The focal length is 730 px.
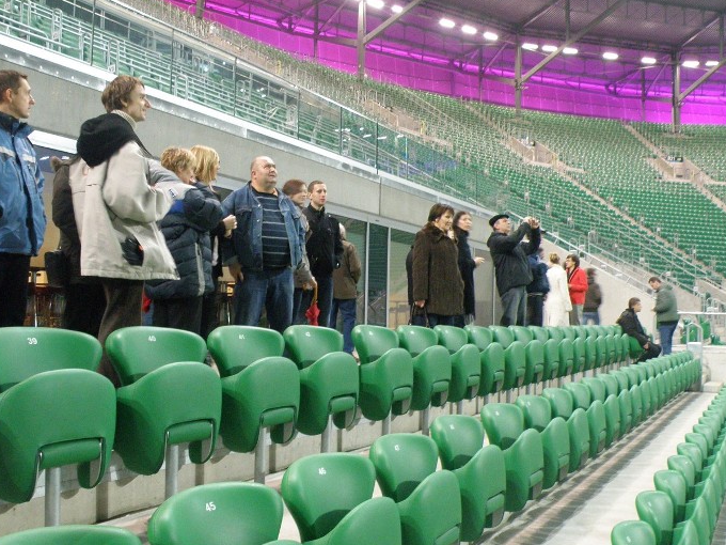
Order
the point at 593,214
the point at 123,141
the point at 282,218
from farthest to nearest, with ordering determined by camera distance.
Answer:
the point at 593,214, the point at 282,218, the point at 123,141

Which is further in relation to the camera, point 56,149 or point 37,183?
point 56,149

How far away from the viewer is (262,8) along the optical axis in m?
21.5

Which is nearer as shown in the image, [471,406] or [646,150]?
[471,406]

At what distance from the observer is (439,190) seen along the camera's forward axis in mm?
9196

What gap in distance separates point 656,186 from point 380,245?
1505cm

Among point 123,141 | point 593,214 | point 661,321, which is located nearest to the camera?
point 123,141

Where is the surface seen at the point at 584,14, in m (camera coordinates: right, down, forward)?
(7.16, -8.34, 24.14)

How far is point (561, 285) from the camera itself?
7.21 metres

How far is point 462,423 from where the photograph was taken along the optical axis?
242 cm

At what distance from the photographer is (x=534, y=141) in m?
22.2

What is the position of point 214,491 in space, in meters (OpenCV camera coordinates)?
(-0.27, 0.40, 1.32)

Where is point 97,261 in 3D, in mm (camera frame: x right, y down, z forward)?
(-866, -37, 2348)

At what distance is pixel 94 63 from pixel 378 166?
12.2ft

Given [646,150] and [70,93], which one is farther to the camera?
[646,150]

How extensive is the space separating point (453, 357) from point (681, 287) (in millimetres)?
10408

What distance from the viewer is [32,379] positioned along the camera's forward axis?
1580 millimetres

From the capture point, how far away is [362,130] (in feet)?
24.7

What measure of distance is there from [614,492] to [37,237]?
105 inches

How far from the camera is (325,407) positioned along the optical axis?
2.56 m

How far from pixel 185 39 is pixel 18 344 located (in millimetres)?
4095

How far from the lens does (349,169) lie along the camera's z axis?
7029 millimetres

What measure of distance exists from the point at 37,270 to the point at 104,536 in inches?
162
